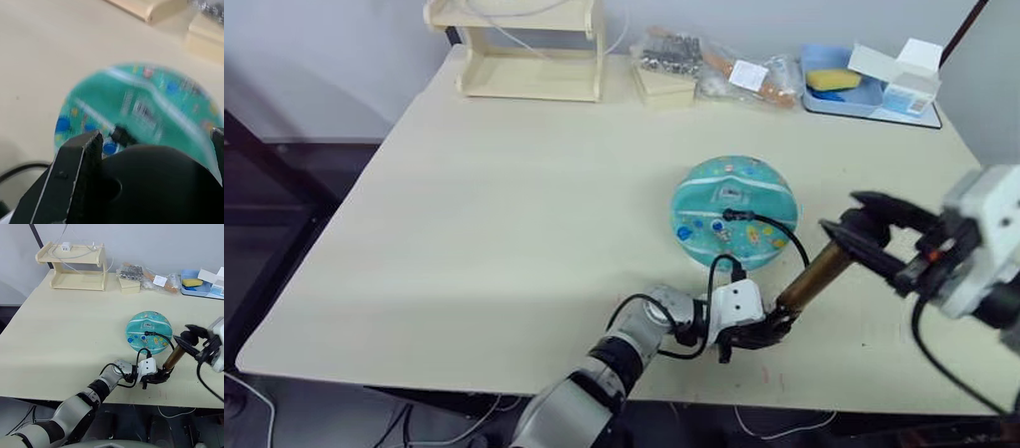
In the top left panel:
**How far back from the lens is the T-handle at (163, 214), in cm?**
About 6.8 centimeters.

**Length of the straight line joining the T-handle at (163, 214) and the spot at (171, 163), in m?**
About 0.016 meters.

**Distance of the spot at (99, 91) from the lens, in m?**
About 0.286 meters.

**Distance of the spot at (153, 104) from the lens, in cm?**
About 25.0 centimeters.

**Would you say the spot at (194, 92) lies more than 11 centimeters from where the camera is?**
Yes.

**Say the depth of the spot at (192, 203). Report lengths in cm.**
About 7.1 centimeters.

